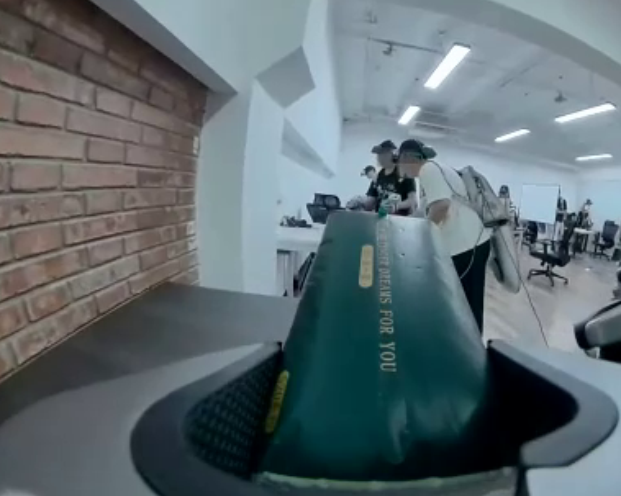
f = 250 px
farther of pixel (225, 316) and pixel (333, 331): pixel (225, 316)
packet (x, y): (379, 347)
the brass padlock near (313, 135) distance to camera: not in view
